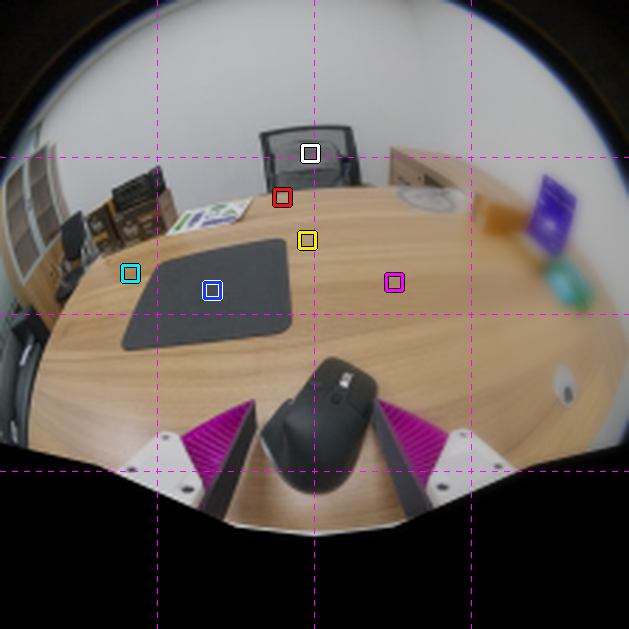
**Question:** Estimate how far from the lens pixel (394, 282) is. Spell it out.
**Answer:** three hundred twenty-one millimetres

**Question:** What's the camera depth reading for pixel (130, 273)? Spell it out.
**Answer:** three hundred ninety-six millimetres

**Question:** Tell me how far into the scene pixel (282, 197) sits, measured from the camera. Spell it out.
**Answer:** five hundred fifty-nine millimetres

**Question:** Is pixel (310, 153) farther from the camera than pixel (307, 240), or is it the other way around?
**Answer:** pixel (310, 153)

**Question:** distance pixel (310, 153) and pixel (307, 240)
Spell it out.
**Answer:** six hundred seventy-two millimetres

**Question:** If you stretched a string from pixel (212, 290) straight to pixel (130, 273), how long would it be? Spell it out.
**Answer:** two hundred forty-eight millimetres

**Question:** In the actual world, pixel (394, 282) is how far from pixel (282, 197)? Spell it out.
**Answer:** three hundred ninety millimetres

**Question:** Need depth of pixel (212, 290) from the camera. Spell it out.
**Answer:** three hundred thirty millimetres

